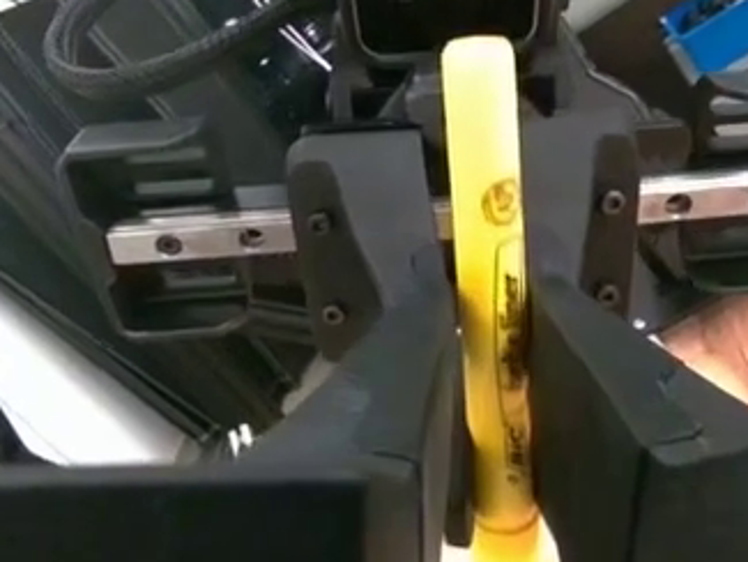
To point right at the yellow highlighter at 479,79, I need to shift 1 millimeter left and 33 millimeters up.
